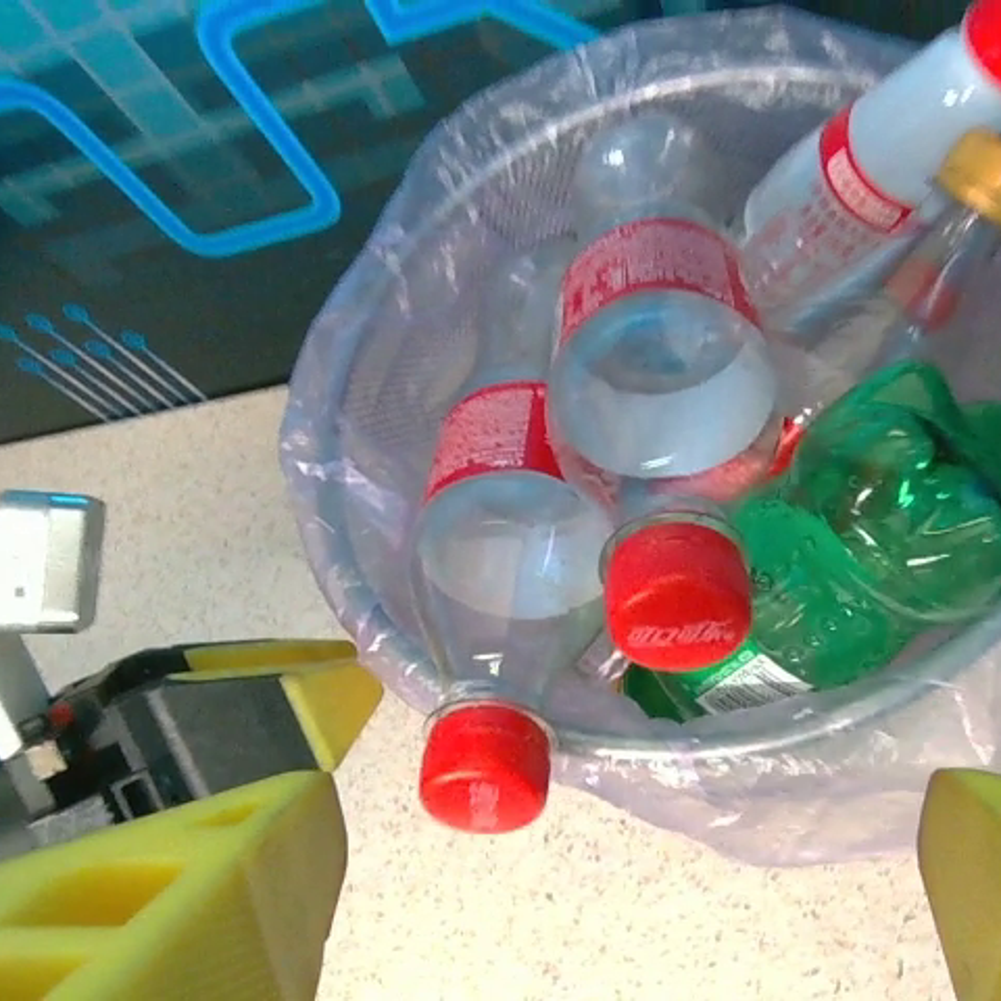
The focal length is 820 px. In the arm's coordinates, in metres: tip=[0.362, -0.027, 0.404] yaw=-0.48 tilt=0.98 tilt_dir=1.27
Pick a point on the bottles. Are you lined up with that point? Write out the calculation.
Bottles: at (647, 355)
Spot straight below the gripper: (823, 919)
Error right in the picture ≈ -0.011 m
Error up in the picture ≈ 0.123 m
Picture right, in the arm's axes = (cos(yaw), sin(yaw)) = (cos(-0.48), sin(-0.48)) = (0.887, -0.462)
Picture up, in the arm's axes = (-sin(yaw), cos(yaw)) = (0.462, 0.887)
Move = error right × picture right + error up × picture up = -0.011 × (0.887, -0.462) + 0.123 × (0.462, 0.887) = (0.047, 0.114) m
New position = tip + move = (0.362, -0.027) + (0.047, 0.114) = (0.409, 0.087) m
Length of the move = √(0.047² + 0.114²) = 0.123 m
Lined up (within 0.02 m)? 0.123 ≥ 0.02, so no
